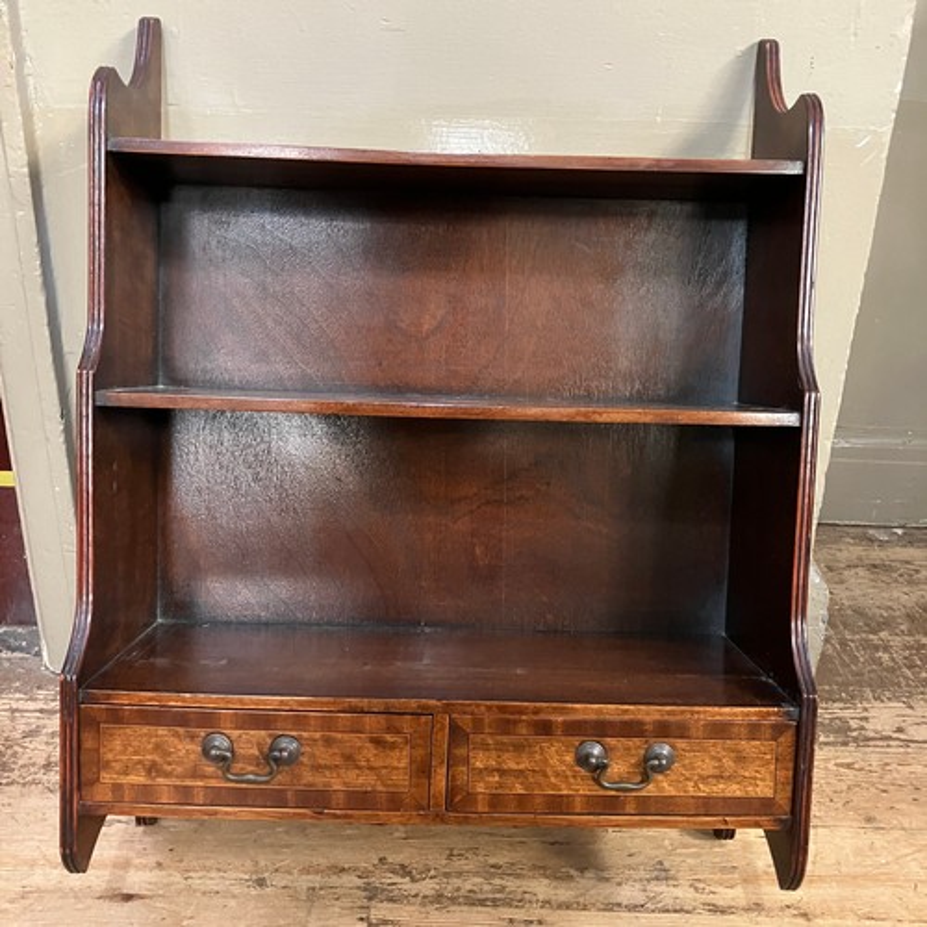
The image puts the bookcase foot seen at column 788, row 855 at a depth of 1031 millimetres.
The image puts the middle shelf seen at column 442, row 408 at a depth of 1036 millimetres.
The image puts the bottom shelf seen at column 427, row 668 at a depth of 1097 millimetres.
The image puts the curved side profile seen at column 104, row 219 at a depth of 1044 millimetres.
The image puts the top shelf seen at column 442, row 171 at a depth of 1080 millimetres.
